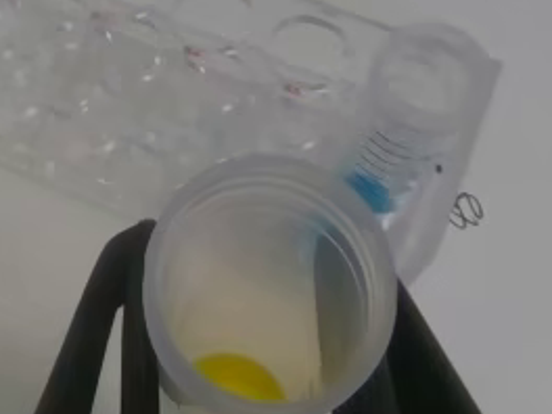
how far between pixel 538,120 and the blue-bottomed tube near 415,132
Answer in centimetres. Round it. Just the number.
17

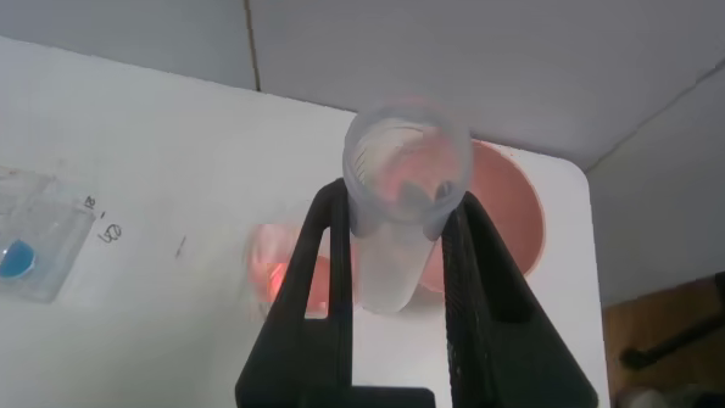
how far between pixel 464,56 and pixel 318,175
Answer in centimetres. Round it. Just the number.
18

